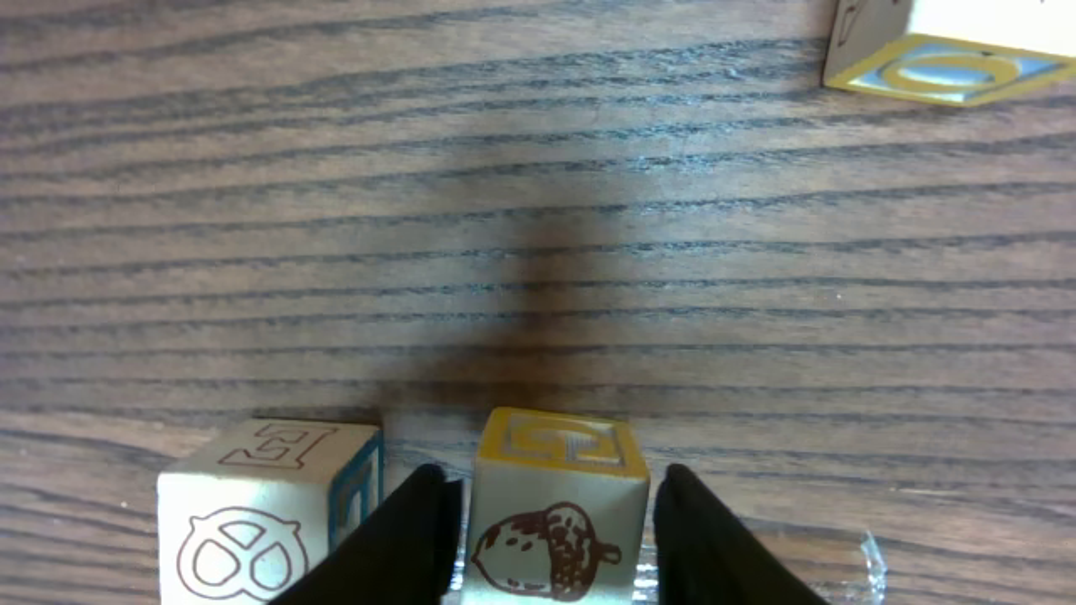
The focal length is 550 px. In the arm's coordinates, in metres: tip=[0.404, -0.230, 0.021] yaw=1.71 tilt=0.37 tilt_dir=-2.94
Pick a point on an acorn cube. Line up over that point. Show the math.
Acorn cube: pixel (559, 535)
Going straight down, the gripper lands at: (534, 496)
Gap right in the image: about 0.005 m
Gap up in the image: about -0.003 m
Image right, in the arm's axes = (cos(yaw), sin(yaw)) = (cos(1.71), sin(1.71)) = (-0.139, 0.990)
Image up, in the arm's axes = (-sin(yaw), cos(yaw)) = (-0.990, -0.139)
Move = gap right * image right + gap up * image up = 0.005 * (-0.139, 0.990) + (-0.003) * (-0.990, -0.139) = (0.002, 0.005) m
New position = tip + move = (0.404, -0.230) + (0.002, 0.005) = (0.406, -0.225) m
Distance to move = sqrt(0.002^2 + 0.005^2) = 0.005 m
Lined up before moving (within 0.02 m)? 0.005 < 0.02, so yes
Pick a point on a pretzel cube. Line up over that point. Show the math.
Pretzel cube: pixel (253, 525)
Going straight down, the gripper lands at: (534, 496)
Gap right in the image: about -0.048 m
Gap up in the image: about -0.004 m
Image right, in the arm's axes = (cos(yaw), sin(yaw)) = (cos(1.71), sin(1.71)) = (-0.139, 0.990)
Image up, in the arm's axes = (-sin(yaw), cos(yaw)) = (-0.990, -0.139)
Move = gap right * image right + gap up * image up = -0.048 * (-0.139, 0.990) + (-0.004) * (-0.990, -0.139) = (0.011, -0.047) m
New position = tip + move = (0.404, -0.230) + (0.011, -0.047) = (0.415, -0.277) m
Distance to move = sqrt(0.011^2 + (-0.047)^2) = 0.048 m
Lined up before moving (within 0.02 m)? 0.048 >= 0.02, so no
